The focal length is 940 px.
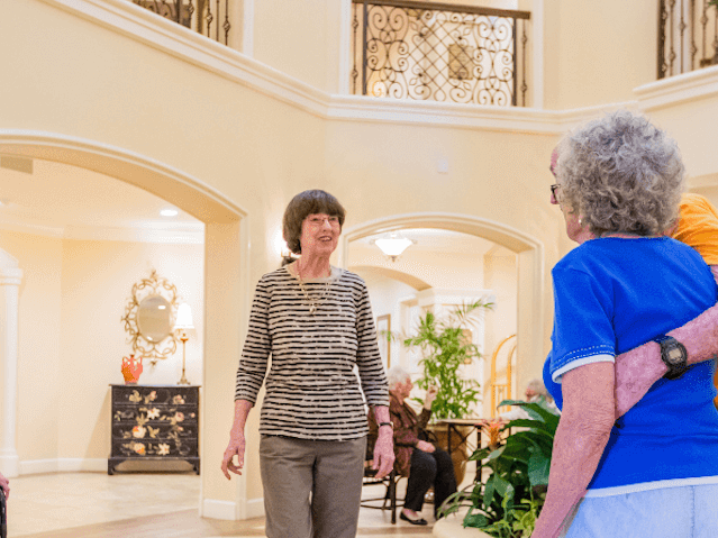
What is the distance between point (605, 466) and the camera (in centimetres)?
141

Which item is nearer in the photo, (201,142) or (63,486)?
(201,142)

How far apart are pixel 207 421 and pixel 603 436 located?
5825 millimetres

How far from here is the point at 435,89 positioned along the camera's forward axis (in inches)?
410

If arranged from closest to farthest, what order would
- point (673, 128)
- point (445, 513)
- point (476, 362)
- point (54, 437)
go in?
point (445, 513)
point (673, 128)
point (54, 437)
point (476, 362)

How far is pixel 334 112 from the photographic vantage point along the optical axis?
782 centimetres

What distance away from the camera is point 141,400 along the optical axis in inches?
400

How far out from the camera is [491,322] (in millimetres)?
13131

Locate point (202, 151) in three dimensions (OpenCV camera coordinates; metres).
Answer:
(-1.09, -0.82, 6.57)

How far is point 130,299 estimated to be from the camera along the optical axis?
10.5 m

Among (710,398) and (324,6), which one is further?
(324,6)

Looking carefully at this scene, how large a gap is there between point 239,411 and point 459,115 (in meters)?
5.81

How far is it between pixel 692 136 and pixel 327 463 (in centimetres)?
597

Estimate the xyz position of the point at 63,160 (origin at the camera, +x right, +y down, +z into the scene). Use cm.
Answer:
(-182, -67, 576)

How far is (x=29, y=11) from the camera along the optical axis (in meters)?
5.38

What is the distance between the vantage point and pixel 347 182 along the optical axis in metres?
7.78

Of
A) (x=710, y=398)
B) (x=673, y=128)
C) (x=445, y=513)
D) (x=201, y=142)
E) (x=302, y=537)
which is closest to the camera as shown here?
(x=710, y=398)

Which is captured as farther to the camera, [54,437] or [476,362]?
[476,362]

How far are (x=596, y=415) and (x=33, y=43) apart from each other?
4.82 metres

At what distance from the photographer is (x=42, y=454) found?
9910mm

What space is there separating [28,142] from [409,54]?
12.3 feet

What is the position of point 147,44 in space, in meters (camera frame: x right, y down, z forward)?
(-1.37, -1.45, 6.14)

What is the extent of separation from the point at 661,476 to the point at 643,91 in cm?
710
